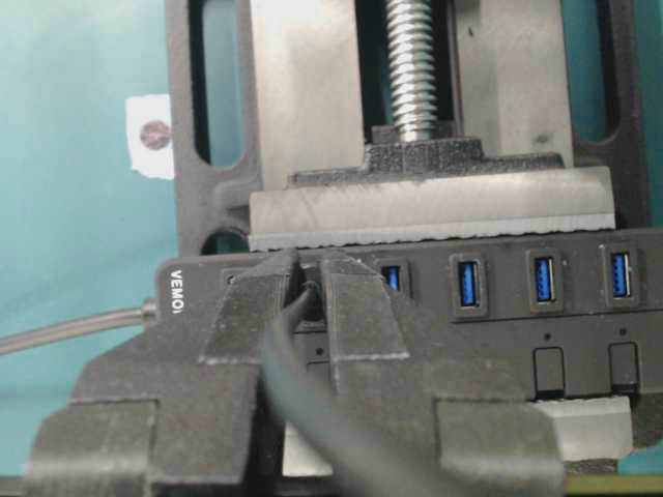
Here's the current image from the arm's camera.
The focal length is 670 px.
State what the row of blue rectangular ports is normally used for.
Plugging in USB devices
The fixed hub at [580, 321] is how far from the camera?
18.5 cm
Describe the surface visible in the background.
A plain teal surface
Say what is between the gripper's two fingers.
A dark cable is between the gripper's two fingers.
